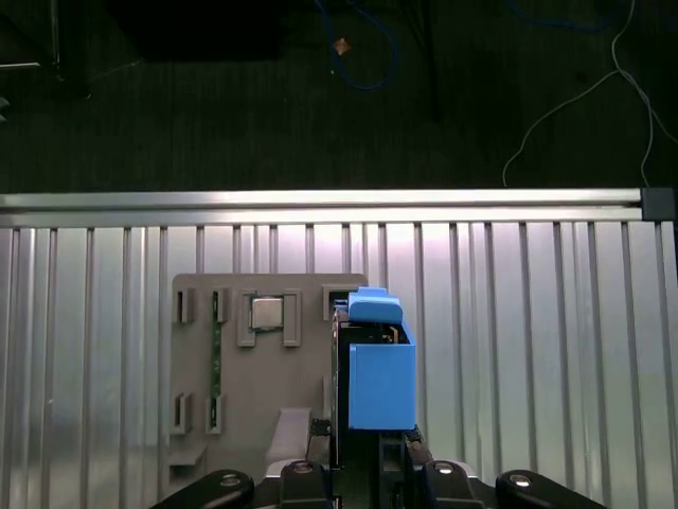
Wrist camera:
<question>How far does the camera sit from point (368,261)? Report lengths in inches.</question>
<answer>Around 18.1 in.</answer>
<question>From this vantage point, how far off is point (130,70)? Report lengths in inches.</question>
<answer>It's about 51.4 in away.</answer>
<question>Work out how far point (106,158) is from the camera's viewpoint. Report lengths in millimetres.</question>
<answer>Somewhere near 1286 mm.</answer>
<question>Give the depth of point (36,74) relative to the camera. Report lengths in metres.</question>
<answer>Somewhere near 1.301 m.</answer>
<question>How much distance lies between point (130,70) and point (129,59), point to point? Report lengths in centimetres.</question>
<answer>Looks like 3.5 cm.</answer>
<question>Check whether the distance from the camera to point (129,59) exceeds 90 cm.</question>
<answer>yes</answer>
